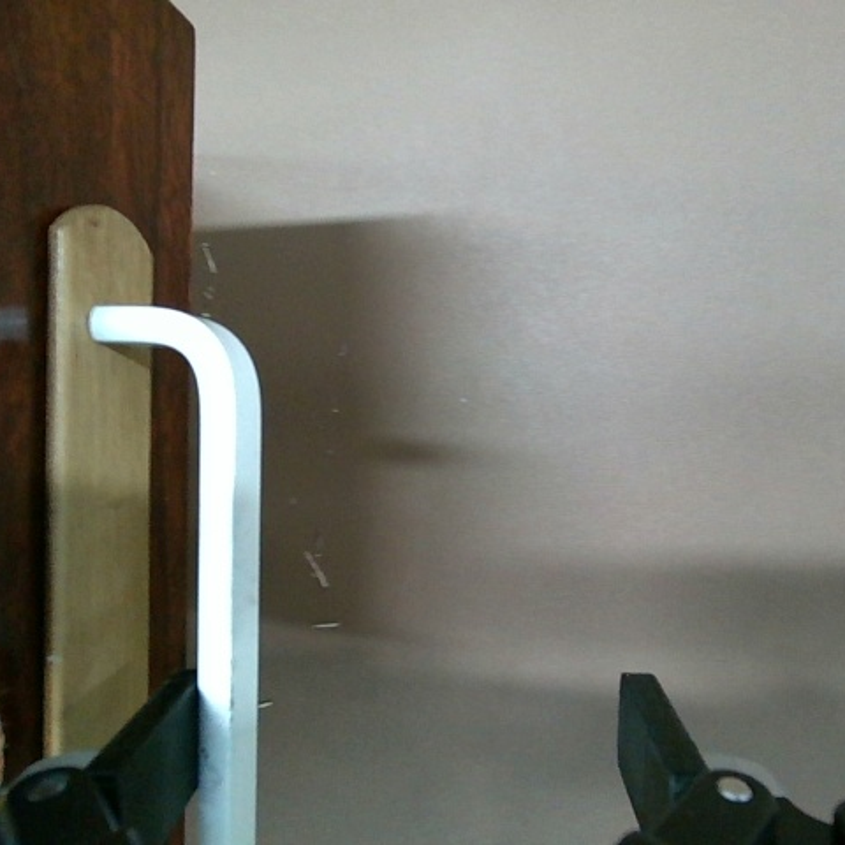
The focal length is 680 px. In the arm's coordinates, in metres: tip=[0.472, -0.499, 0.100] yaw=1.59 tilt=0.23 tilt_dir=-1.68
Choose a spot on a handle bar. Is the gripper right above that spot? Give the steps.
Handle bar: pixel (231, 530)
Spot straight below the gripper: (499, 569)
Offset right in the image: about -0.026 m
Offset up in the image: about 0.045 m
Image right, in the arm's axes = (cos(yaw), sin(yaw)) = (cos(1.59), sin(1.59)) = (-0.019, 1.000)
Image up, in the arm's axes = (-sin(yaw), cos(yaw)) = (-1.000, -0.019)
Move = offset right * image right + offset up * image up = -0.026 * (-0.019, 1.000) + 0.045 * (-1.000, -0.019) = (-0.045, -0.027) m
Goal = tip + move = (0.472, -0.499) + (-0.045, -0.027) = (0.427, -0.526) m
Distance to move = sqrt((-0.045)^2 + (-0.027)^2) = 0.052 m
Lined up (within 0.02 m)? 0.052 >= 0.02, so no
